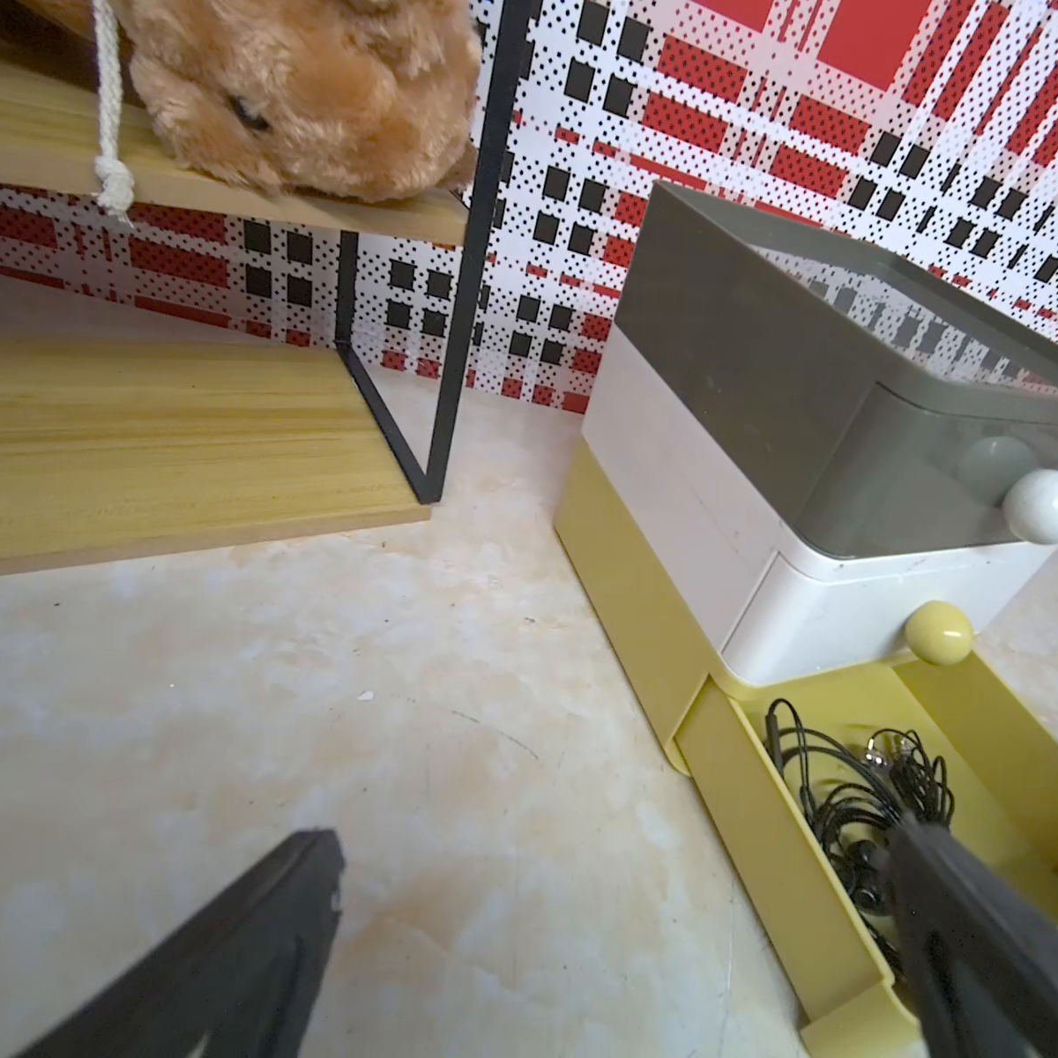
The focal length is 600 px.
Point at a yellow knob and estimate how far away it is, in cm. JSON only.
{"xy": [941, 629], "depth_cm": 27.4}
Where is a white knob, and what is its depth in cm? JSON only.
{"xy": [1046, 504], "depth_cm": 23.4}
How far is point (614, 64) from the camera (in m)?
0.44
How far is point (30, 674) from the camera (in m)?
0.25
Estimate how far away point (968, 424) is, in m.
0.20
